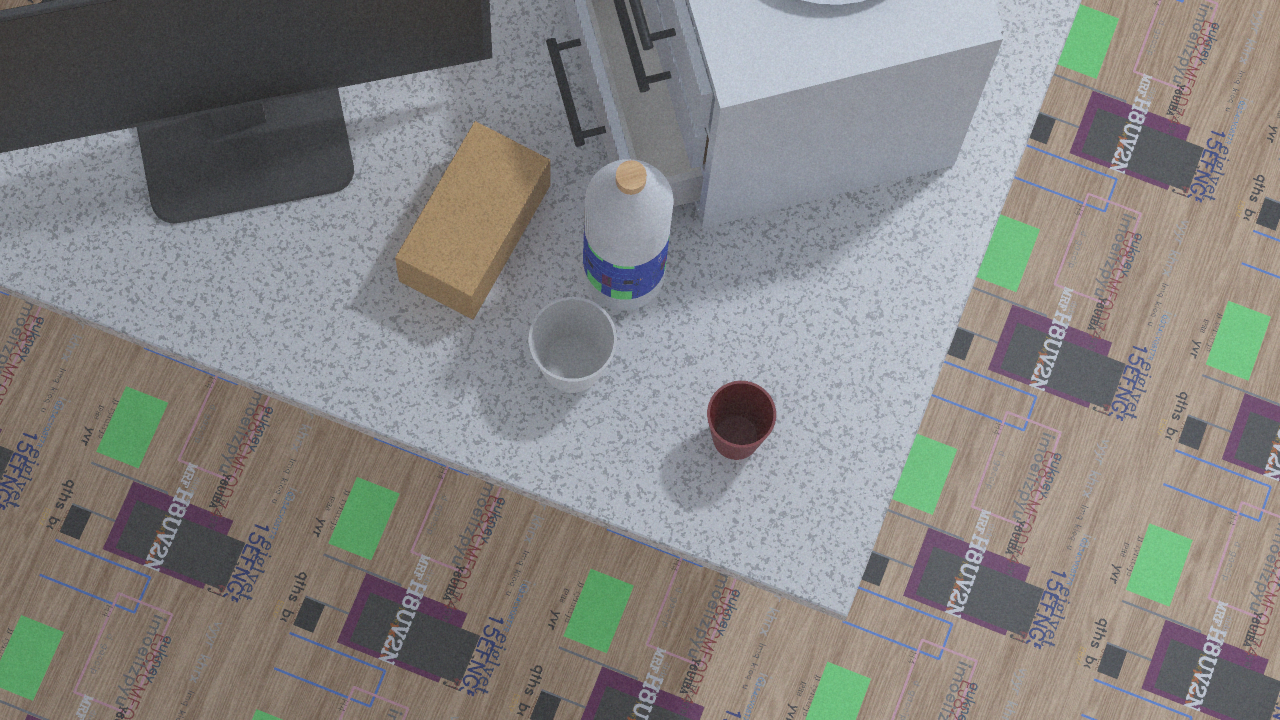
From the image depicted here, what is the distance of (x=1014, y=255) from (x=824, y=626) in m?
0.584

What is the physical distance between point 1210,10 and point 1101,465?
0.685m

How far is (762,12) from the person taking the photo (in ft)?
9.532

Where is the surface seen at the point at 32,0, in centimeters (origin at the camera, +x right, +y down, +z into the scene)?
(-84.6, -50.1, 418.8)

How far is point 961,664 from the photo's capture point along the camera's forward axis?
3971 mm

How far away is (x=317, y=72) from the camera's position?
3.105 metres

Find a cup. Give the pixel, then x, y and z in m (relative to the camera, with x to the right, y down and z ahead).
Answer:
(572,342), at (-0.071, -0.019, 3.186)

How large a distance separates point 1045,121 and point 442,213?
1312mm

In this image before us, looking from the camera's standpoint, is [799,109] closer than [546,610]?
Yes

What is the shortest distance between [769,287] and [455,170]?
35.9 cm

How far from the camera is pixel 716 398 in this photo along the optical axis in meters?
3.089

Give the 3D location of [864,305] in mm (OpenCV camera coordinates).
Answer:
(240, -58, 3211)

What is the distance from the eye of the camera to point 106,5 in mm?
2832

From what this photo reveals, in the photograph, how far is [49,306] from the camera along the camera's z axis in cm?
319.4

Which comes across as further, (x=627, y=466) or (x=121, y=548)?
(x=121, y=548)

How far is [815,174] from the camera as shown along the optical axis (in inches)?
124.20

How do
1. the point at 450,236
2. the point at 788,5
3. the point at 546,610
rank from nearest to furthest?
1. the point at 788,5
2. the point at 450,236
3. the point at 546,610

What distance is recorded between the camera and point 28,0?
4.188 meters
